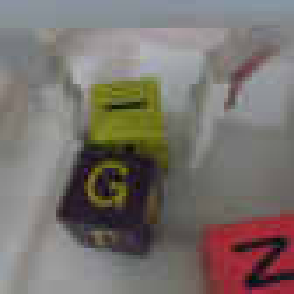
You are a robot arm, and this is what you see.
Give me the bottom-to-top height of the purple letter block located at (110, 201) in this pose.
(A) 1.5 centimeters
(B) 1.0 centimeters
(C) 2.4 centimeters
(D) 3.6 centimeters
(D)
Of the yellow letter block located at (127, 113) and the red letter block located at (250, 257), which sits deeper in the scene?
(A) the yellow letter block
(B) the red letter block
(A)
